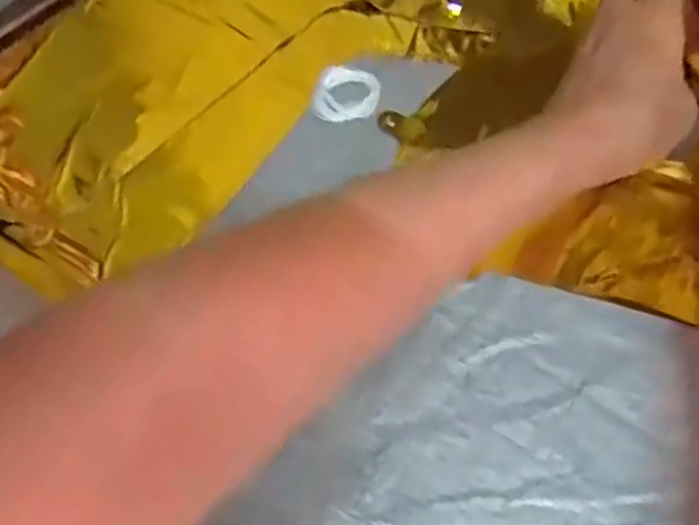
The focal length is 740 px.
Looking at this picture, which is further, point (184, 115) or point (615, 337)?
point (184, 115)

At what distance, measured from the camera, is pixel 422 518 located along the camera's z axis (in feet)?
1.055

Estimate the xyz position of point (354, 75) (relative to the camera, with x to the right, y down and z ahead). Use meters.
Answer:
(0.003, -0.116, 0.457)

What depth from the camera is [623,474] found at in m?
0.333

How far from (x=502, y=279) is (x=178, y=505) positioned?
0.221 m

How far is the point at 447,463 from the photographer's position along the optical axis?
33.4 centimetres

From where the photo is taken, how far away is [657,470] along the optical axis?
33.5 cm

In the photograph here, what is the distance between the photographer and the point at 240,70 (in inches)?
18.22

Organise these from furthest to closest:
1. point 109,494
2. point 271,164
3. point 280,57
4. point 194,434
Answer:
point 280,57
point 271,164
point 194,434
point 109,494

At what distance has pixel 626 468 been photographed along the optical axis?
334 mm

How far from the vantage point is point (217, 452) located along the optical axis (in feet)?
0.757

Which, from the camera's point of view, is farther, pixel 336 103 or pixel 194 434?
pixel 336 103

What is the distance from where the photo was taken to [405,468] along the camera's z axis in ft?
1.087

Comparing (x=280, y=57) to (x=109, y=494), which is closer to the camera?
(x=109, y=494)

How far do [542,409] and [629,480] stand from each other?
4.8 cm

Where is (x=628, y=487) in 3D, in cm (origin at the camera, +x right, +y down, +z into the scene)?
(12.4, 10.0, 32.9)

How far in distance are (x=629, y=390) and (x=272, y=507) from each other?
175 millimetres

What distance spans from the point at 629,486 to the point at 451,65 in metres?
0.271

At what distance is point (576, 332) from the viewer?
36.8 centimetres

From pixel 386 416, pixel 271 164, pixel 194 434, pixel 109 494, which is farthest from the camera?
pixel 271 164

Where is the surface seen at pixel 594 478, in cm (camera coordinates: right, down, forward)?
(11.0, 9.7, 33.2)

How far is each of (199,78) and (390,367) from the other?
0.726 ft

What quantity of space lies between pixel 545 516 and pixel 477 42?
298 mm
